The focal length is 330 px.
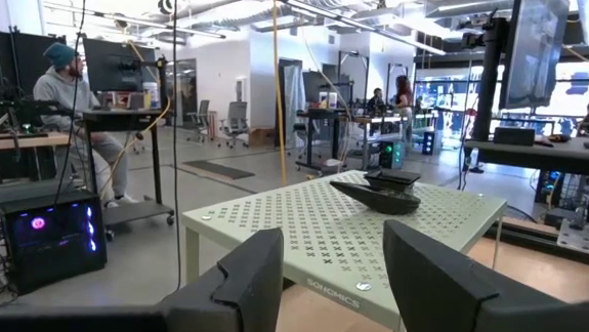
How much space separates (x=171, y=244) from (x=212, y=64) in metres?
3.902

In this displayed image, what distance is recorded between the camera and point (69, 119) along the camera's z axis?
7.151ft

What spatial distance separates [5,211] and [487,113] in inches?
89.03

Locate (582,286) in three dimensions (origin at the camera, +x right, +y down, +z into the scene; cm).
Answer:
(44.1, 18.5, 49.2)

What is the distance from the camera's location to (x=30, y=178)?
2051 millimetres

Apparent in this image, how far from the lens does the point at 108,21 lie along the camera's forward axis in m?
4.481

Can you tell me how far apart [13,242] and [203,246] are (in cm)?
194.5

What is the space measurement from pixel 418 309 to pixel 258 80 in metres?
5.651

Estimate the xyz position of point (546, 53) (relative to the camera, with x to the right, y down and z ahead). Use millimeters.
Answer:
(950, -422, 1234)

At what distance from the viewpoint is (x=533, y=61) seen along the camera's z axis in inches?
45.02

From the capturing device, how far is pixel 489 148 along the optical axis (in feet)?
3.403

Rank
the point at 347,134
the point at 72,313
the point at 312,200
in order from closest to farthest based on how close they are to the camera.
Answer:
1. the point at 72,313
2. the point at 312,200
3. the point at 347,134

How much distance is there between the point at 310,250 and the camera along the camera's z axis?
0.251 meters

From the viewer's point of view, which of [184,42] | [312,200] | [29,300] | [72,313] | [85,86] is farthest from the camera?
[184,42]

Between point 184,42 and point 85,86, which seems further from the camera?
point 184,42

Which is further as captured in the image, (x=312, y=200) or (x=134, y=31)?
(x=134, y=31)

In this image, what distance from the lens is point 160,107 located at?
240.4 centimetres

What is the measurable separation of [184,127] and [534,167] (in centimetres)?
562.5

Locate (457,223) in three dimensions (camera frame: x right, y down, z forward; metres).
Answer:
(0.163, 0.058, 0.326)

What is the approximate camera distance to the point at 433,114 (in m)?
4.843

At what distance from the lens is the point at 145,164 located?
4003mm

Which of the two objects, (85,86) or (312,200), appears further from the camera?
(85,86)

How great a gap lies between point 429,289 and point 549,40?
156.9 centimetres
